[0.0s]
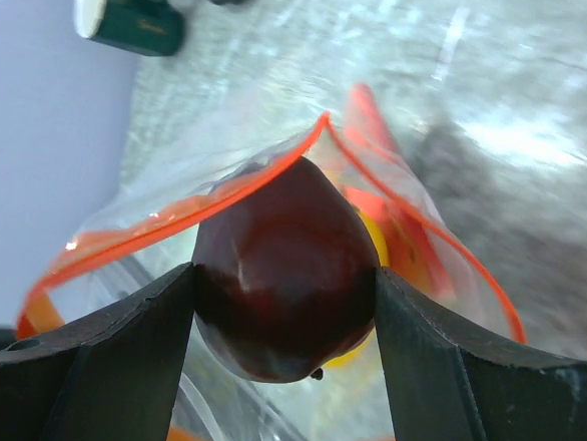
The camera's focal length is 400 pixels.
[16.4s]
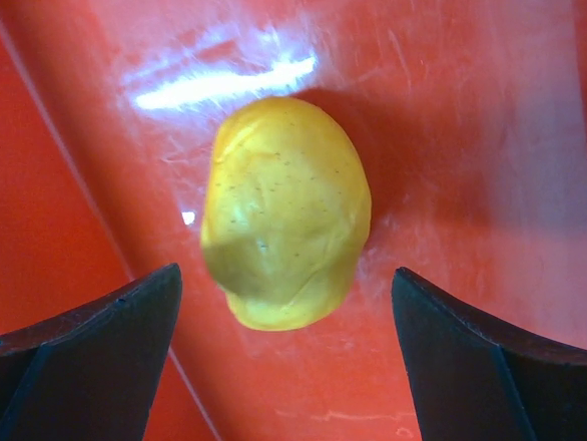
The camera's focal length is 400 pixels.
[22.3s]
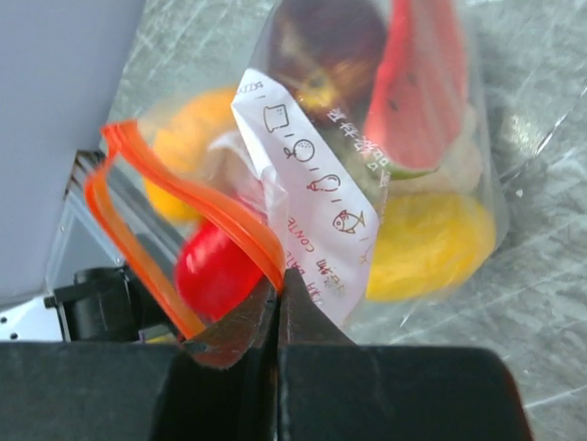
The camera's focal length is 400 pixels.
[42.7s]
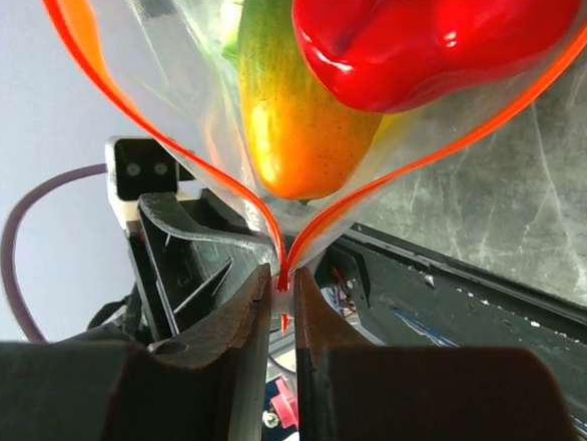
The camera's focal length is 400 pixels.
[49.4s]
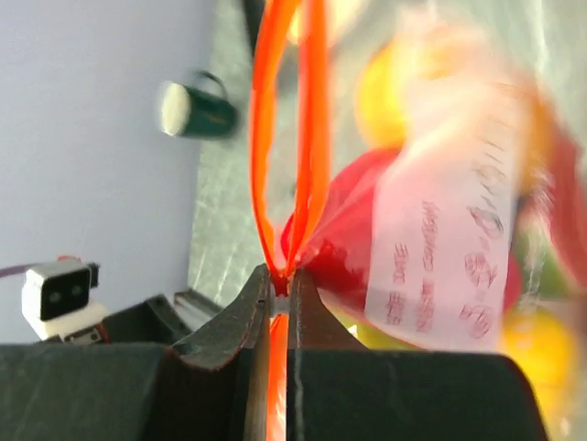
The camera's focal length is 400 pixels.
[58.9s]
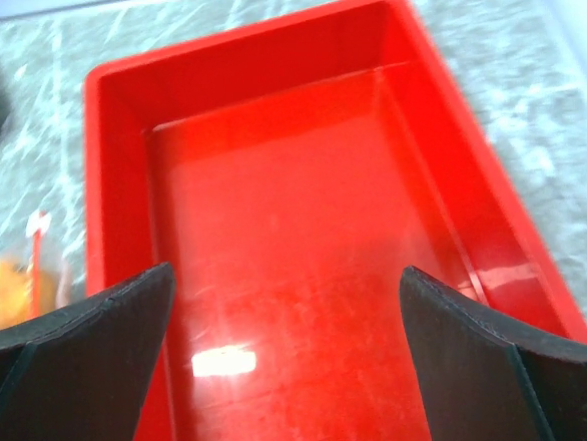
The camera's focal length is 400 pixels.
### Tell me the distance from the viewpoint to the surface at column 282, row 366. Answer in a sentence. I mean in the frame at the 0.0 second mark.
The camera is separated from the surface at column 282, row 366 by 13.4 centimeters.

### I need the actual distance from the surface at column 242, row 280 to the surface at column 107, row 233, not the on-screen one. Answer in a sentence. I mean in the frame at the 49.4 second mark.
Measured point to point, the surface at column 242, row 280 and the surface at column 107, row 233 are 27.6 centimeters apart.

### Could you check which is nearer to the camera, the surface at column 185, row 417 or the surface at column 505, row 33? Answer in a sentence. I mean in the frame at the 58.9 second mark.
Of the surface at column 185, row 417 and the surface at column 505, row 33, the shallower in depth is the surface at column 185, row 417.

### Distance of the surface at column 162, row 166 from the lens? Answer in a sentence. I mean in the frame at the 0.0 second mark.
The camera sees the surface at column 162, row 166 at a depth of 56.7 centimeters.

